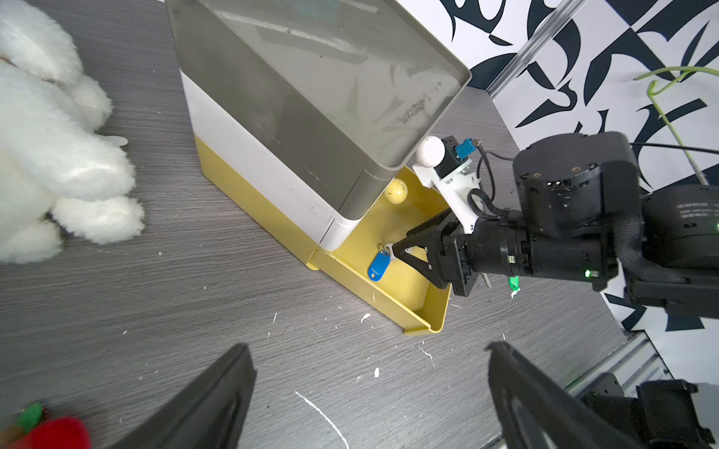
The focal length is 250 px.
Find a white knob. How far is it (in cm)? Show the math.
Position in the image: (430, 150)
Opposite edges: (425, 166), (436, 137)
Apparent span = sqrt((436 - 425)**2 + (166 - 137)**2) = 31 px
True span ~ 3.0 cm
Depth = focal length * true span / apparent span = 250 * 3.0 / 31 = 24.2 cm
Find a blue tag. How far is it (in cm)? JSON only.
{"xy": [378, 267], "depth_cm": 36.3}
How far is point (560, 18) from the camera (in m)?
0.676
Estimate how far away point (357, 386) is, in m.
0.293
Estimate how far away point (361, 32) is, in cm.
22.8
